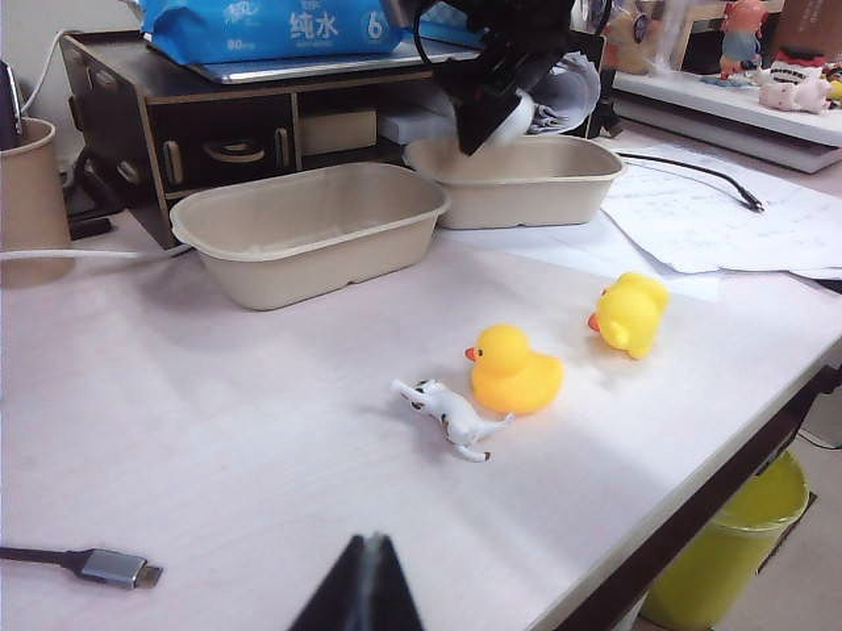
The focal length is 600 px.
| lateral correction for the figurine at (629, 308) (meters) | right by 0.12 |
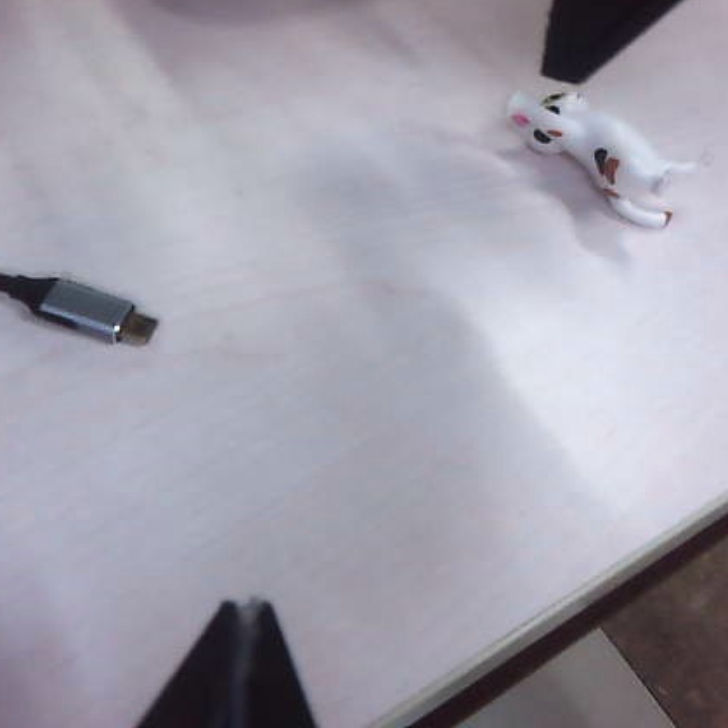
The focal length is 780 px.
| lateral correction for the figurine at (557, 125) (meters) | right by 0.08 |
